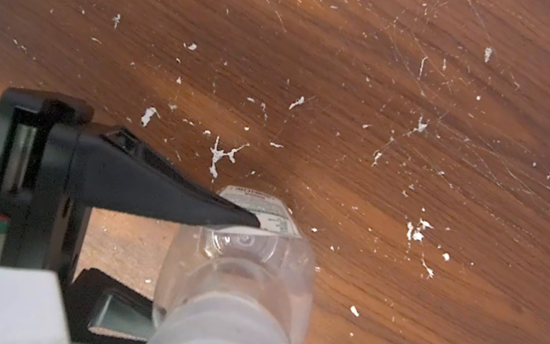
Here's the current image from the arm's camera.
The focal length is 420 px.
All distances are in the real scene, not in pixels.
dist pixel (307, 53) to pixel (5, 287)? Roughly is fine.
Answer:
approximately 258 millimetres
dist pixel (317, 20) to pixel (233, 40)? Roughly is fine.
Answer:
approximately 64 millimetres
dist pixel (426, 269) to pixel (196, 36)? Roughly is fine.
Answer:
approximately 227 millimetres
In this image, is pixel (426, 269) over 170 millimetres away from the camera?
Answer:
yes
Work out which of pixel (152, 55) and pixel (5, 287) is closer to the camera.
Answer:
pixel (5, 287)
